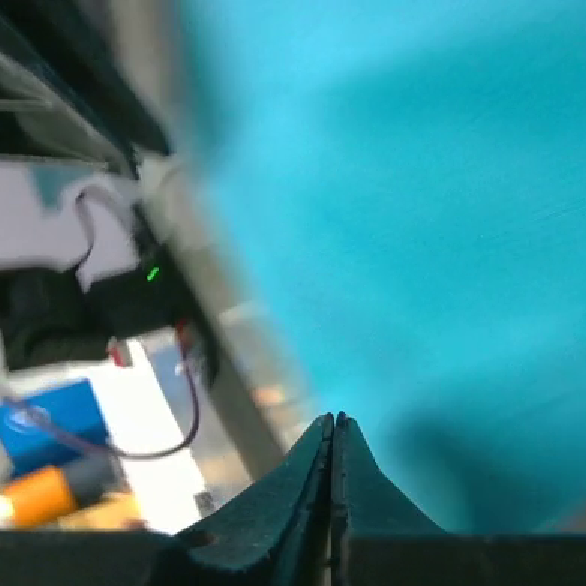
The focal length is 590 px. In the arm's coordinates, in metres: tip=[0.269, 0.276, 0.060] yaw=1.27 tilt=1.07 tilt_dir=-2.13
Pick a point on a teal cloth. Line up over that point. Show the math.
Teal cloth: at (522, 224)
Going straight down, the gripper lands at: (466, 378)
Offset right in the image ≈ 0.011 m
Offset up in the image ≈ 0.050 m
Image right, in the arm's axes = (cos(yaw), sin(yaw)) = (cos(1.27), sin(1.27)) = (0.296, 0.955)
Image up, in the arm's axes = (-sin(yaw), cos(yaw)) = (-0.955, 0.296)
Move = offset right × image right + offset up × image up = 0.011 × (0.296, 0.955) + 0.050 × (-0.955, 0.296) = (-0.044, 0.025) m
New position = tip + move = (0.269, 0.276) + (-0.044, 0.025) = (0.225, 0.301) m
Length of the move = √((-0.044)² + 0.025²) = 0.051 m
Lined up before moving (within 0.02 m)? 0.051 ≥ 0.02, so no
